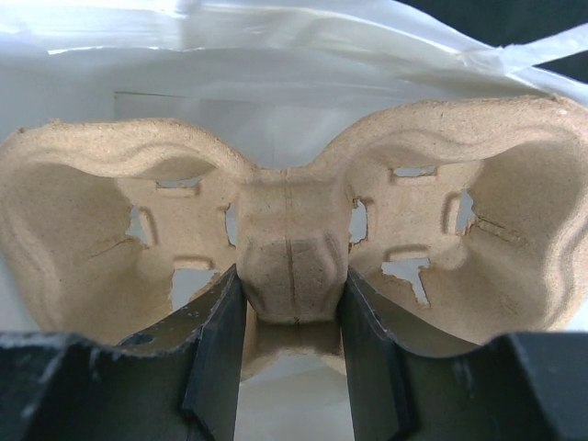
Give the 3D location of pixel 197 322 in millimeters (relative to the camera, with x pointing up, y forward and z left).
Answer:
(-23, 86, 24)

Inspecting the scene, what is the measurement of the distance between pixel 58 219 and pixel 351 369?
11.2 centimetres

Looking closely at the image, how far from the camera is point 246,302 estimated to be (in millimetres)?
124

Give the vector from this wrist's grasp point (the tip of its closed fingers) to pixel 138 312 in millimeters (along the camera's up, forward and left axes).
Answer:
(-18, 0, 65)

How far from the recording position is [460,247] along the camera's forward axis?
15.9 cm

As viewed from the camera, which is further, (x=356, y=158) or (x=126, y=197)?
(x=126, y=197)

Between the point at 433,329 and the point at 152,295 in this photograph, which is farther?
the point at 152,295

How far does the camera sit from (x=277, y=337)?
12.8cm

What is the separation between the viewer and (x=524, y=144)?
0.389 feet

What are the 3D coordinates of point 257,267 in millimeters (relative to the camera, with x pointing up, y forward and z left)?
(-14, 118, 13)

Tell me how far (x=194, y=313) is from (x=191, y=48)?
16.5 centimetres

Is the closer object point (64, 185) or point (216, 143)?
point (216, 143)

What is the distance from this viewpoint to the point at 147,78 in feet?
0.690

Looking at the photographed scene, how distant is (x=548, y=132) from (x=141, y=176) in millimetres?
123

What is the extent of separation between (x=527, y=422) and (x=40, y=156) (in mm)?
131

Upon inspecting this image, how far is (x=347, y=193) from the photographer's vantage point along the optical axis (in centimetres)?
12.8

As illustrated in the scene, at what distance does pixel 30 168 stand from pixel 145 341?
0.257 feet

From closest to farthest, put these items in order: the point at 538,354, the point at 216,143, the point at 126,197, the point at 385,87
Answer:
the point at 538,354, the point at 216,143, the point at 126,197, the point at 385,87

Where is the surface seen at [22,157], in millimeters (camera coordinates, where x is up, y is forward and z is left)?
(20, 108, 83)

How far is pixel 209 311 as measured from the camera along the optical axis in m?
0.093

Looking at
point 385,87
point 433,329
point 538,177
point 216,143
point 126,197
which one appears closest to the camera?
point 433,329

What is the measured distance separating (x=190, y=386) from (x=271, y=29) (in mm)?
190

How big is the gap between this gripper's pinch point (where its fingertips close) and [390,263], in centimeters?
4.6

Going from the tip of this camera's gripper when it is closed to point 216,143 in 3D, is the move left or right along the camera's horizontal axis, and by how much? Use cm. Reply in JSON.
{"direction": "left", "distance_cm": 2.1}

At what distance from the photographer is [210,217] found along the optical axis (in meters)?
0.145

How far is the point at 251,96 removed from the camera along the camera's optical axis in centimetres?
22.0

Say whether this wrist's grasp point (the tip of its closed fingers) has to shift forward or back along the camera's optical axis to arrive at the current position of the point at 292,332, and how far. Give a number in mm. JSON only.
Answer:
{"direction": "back", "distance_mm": 20}
